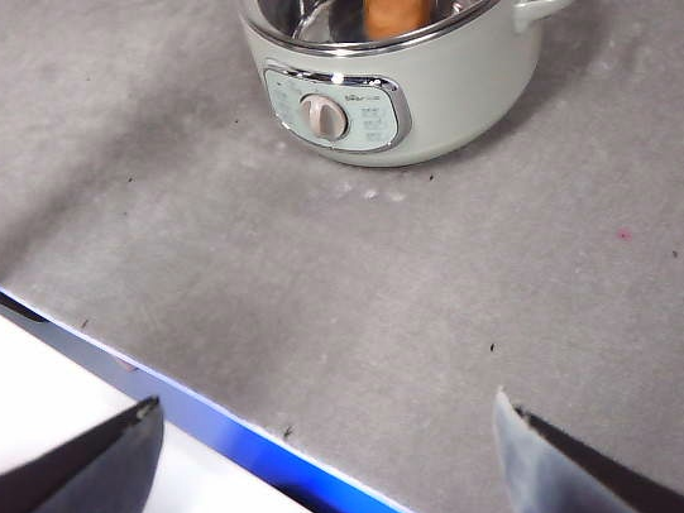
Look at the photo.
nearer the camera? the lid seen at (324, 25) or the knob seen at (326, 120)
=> knob
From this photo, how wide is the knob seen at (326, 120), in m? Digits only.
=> 0.039
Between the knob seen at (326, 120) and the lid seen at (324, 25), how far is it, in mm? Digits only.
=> 171
